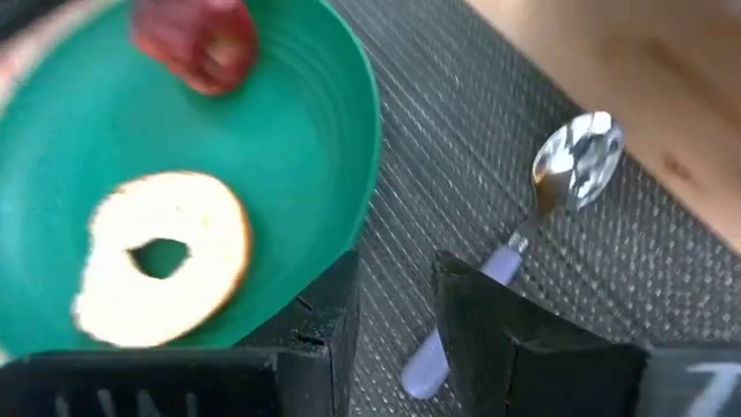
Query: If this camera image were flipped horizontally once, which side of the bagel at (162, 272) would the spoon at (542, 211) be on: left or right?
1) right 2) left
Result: 2
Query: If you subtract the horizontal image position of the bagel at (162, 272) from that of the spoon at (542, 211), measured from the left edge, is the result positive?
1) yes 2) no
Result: 1
